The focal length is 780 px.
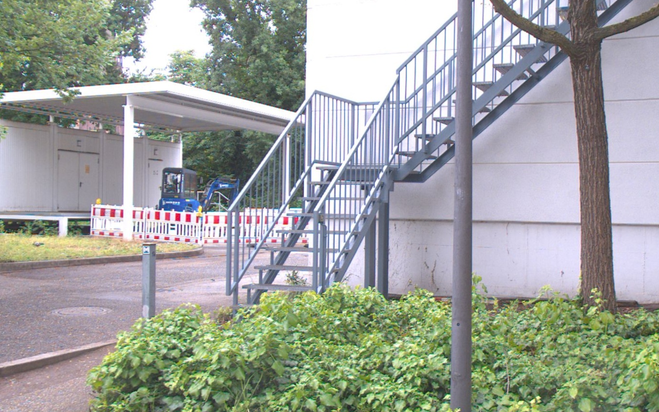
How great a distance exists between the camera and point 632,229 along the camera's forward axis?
9708 mm

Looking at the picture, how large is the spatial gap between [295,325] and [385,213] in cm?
528

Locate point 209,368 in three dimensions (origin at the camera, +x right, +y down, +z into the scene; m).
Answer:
(-0.74, 0.96, 4.87)

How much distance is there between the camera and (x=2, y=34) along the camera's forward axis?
14.3m

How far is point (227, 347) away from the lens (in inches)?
184

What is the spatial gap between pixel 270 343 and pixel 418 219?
21.7ft

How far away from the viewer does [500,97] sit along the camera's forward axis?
410 inches

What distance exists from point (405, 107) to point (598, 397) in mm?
7472

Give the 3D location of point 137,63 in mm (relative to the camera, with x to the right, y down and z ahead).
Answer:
(-13150, -9308, 54827)

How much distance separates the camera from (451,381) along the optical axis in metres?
4.65

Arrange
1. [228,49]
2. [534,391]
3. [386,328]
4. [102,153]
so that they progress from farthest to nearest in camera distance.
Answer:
[228,49] → [102,153] → [386,328] → [534,391]

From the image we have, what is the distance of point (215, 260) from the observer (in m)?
19.4

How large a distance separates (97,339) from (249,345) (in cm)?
374

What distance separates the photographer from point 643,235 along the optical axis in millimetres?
9639

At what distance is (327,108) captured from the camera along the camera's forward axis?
1156cm

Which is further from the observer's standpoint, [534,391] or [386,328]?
[386,328]

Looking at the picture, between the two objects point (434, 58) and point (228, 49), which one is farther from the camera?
point (228, 49)

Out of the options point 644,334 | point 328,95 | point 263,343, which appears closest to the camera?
point 263,343

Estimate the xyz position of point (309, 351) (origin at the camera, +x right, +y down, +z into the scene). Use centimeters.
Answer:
(-13, 90, 504)

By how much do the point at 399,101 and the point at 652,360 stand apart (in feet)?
21.6

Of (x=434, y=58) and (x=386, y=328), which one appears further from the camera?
(x=434, y=58)

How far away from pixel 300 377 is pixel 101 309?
6.46 m

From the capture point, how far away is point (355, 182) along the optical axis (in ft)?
37.4
